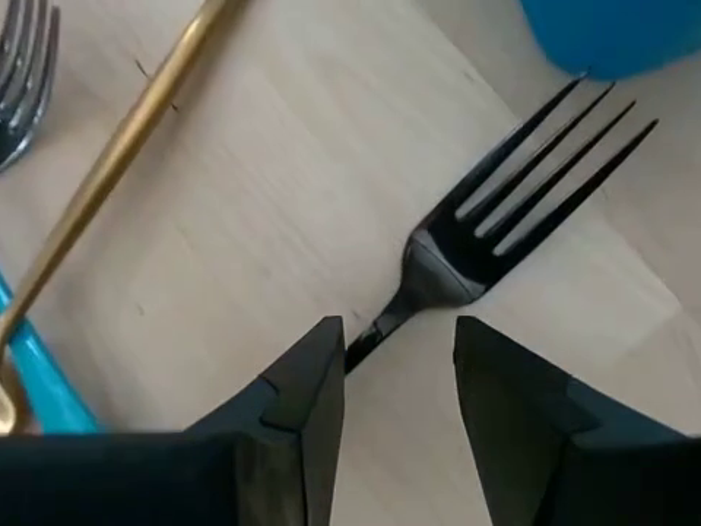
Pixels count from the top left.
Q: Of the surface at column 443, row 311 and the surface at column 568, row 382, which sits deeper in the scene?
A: surface at column 443, row 311
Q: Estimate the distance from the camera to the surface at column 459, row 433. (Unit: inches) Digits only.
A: 4.9
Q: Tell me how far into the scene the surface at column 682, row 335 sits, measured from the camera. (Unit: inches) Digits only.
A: 4.7
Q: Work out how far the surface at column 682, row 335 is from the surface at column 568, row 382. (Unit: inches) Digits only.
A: 2.8
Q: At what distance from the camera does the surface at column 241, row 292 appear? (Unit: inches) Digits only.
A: 5.2
